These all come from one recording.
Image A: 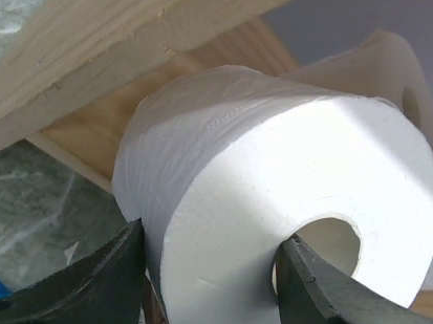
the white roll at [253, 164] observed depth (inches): 4.5
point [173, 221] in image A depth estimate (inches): 4.4
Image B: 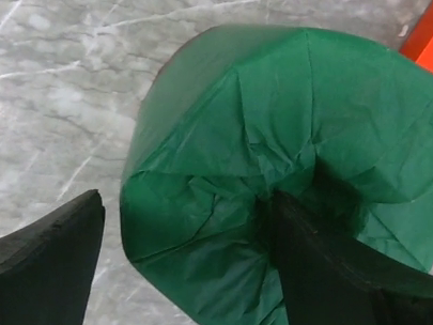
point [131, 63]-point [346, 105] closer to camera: point [346, 105]
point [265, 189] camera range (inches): 4.9
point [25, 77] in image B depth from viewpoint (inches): 8.1
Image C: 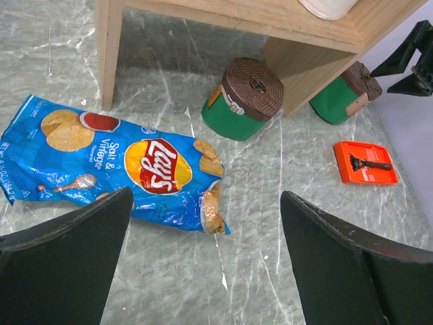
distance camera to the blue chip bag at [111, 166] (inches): 13.8
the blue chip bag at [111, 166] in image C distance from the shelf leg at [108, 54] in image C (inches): 5.5
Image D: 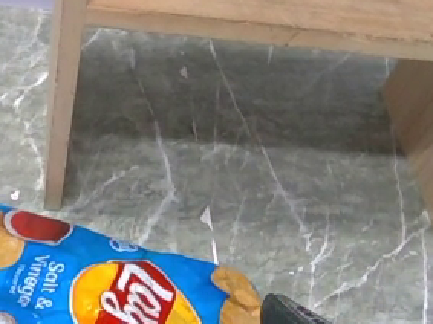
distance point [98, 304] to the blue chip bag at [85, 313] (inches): 0.5
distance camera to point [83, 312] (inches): 15.6
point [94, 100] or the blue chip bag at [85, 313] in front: blue chip bag at [85, 313]
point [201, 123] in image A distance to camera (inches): 5.1
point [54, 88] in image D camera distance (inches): 16.2
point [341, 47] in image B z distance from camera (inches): 4.7
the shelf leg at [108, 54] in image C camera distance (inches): 12.9
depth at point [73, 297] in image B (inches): 4.6
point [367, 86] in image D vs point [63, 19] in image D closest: point [63, 19] in image D
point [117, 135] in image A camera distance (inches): 9.1
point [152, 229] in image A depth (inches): 5.0
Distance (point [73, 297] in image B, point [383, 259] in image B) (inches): 3.2
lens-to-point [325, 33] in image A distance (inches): 18.8
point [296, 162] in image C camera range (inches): 22.2
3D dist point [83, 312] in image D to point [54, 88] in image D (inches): 6.2
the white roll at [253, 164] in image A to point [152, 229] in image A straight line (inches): 1.5
